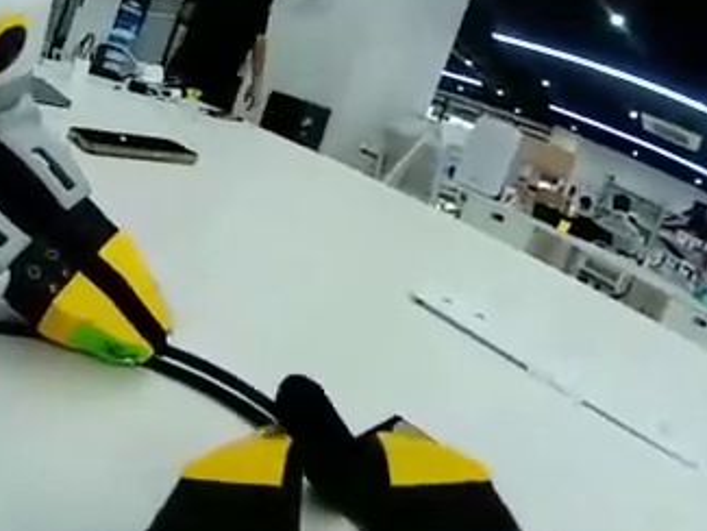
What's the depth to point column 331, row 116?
2.64 metres
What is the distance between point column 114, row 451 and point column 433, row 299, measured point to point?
0.31 metres
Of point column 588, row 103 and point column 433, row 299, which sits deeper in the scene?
point column 588, row 103
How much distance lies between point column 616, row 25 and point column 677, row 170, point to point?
2.35 metres
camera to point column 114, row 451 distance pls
0.13 metres
